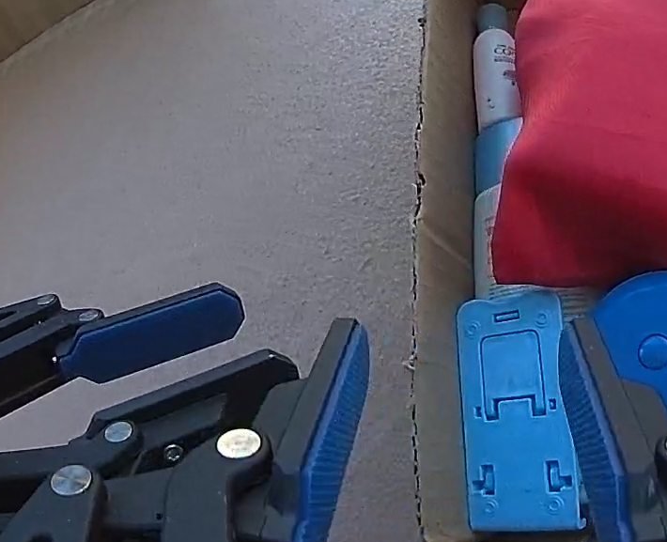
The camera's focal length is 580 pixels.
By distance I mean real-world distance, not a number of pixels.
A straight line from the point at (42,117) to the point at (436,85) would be 47.1 cm long.
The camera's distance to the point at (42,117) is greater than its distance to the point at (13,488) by 41.7 cm.
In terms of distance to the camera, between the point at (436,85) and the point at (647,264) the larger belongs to the point at (436,85).
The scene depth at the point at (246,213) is 31.5 cm.
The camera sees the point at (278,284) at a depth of 28.8 cm.
